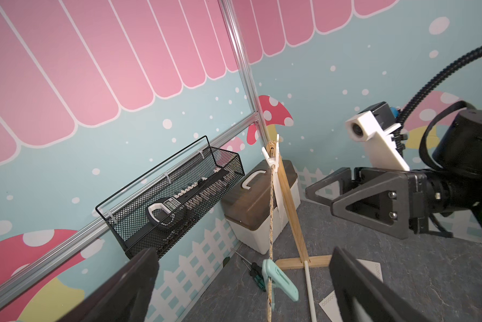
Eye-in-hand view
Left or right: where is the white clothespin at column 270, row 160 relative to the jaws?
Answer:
The lateral correction needed for the white clothespin at column 270, row 160 is to the right.
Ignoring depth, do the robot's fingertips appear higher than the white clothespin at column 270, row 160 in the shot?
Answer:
No.
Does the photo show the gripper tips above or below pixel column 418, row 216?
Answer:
The gripper tips appear below pixel column 418, row 216 in the photo.
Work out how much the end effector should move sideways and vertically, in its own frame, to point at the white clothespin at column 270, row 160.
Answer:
In the tool frame, pointing the fingers straight at the white clothespin at column 270, row 160 calls for a shift of 5.8 centimetres right and 7.9 centimetres down.
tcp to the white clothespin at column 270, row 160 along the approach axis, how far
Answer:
Along where the gripper points, the separation between its tips and the white clothespin at column 270, row 160 is 25.5 centimetres.
